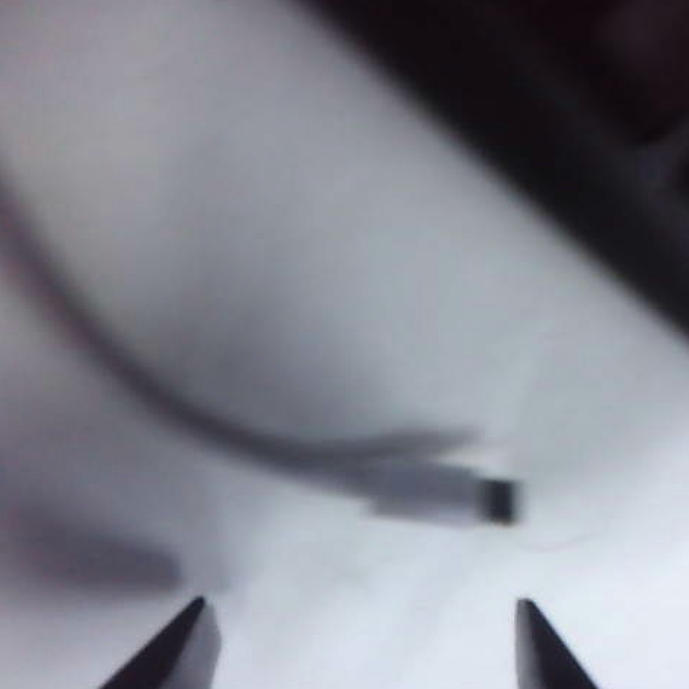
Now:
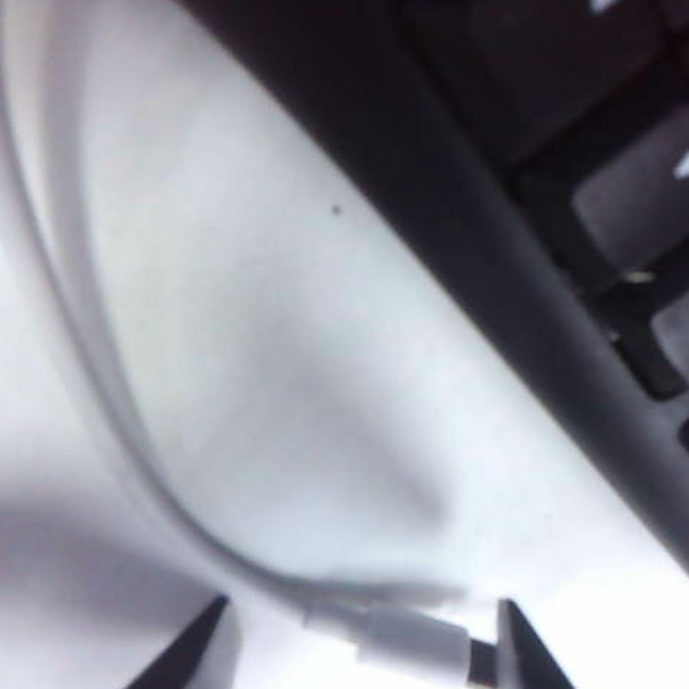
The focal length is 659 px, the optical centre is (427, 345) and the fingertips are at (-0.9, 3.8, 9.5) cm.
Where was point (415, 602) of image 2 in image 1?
[428, 451]
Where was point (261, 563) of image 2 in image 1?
[248, 428]
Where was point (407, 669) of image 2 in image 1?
[418, 518]
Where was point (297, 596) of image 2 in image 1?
[296, 462]
